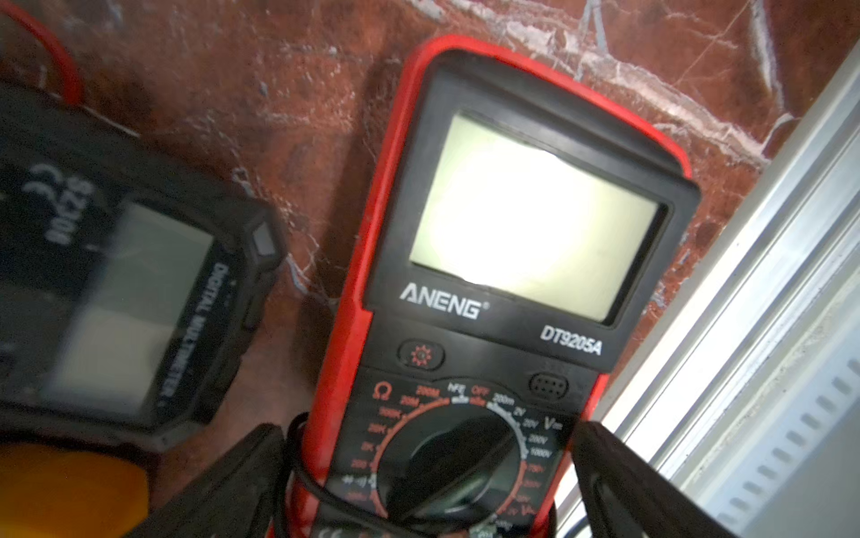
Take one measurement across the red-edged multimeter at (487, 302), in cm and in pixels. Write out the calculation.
Real size ~ 7.8 cm
Endpoints: (357, 242), (615, 362)
Size in pixels = sqrt((615 - 357)**2 + (362 - 242)**2) = 285 px
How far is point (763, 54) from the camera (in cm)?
11.0
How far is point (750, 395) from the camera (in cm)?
14.8
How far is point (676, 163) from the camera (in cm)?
8.0
